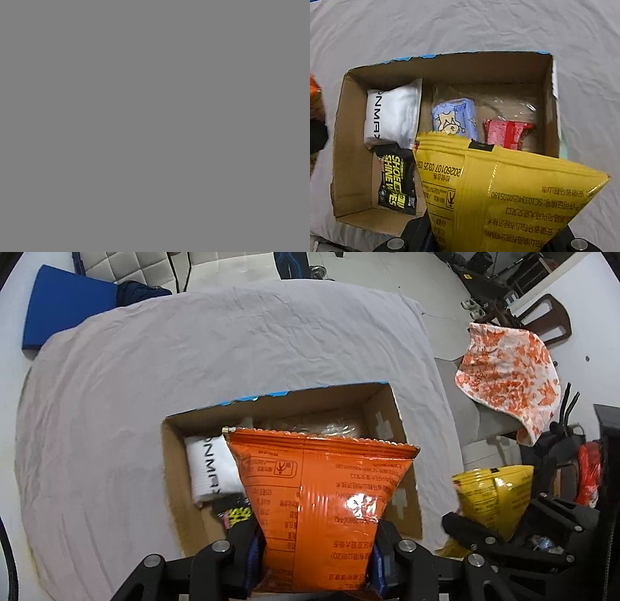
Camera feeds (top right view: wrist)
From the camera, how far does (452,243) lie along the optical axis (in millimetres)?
77

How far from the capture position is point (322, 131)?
0.394 feet

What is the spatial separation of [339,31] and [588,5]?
2.095ft

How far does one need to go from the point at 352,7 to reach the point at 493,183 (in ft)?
2.309

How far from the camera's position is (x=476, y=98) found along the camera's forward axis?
16.00 inches

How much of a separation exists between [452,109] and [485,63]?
0.098 metres

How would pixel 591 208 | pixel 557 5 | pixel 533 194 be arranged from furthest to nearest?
pixel 557 5, pixel 591 208, pixel 533 194

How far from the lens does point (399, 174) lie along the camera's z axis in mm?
384

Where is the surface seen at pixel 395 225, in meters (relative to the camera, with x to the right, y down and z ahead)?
(-0.112, 0.153, 0.328)

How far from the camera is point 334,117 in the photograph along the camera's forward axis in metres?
0.492

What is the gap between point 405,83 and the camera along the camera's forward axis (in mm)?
416

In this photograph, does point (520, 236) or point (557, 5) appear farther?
point (557, 5)

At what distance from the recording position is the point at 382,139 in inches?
15.20

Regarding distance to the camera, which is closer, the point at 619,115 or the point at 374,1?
the point at 619,115

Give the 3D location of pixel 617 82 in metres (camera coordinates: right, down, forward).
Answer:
(0.278, -0.085, 0.354)

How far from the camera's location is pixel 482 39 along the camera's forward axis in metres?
0.438

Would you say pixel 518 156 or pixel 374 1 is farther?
pixel 374 1

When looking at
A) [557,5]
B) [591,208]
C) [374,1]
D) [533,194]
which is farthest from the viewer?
[374,1]

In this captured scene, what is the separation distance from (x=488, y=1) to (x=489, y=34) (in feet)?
0.295

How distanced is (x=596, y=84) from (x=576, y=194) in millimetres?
376

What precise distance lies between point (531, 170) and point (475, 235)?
30mm

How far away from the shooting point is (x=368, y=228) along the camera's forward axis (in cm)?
30.0

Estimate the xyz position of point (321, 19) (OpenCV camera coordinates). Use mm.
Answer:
(-472, -349, 585)
